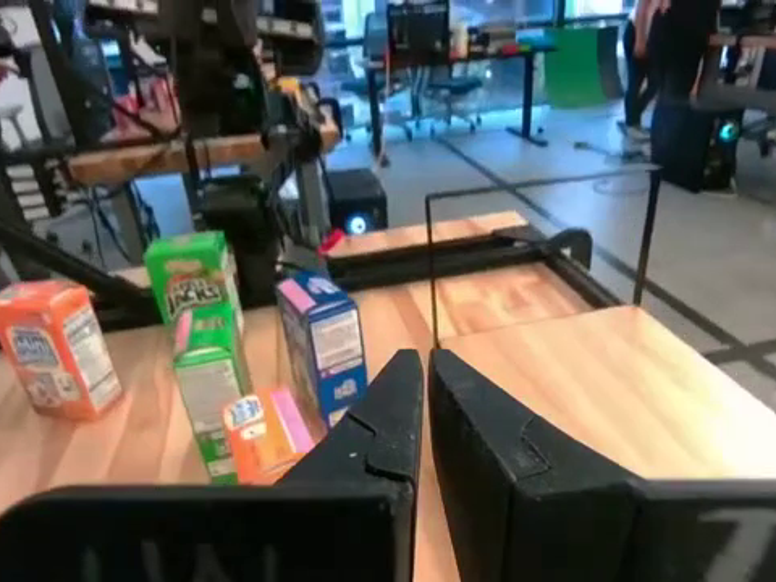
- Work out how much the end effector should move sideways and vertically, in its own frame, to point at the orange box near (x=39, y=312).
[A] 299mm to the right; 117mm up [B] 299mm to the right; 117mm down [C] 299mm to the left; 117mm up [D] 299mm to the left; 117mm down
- [D] 299mm to the left; 117mm down
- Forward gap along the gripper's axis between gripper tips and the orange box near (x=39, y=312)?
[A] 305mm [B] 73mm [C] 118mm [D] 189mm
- [A] 305mm
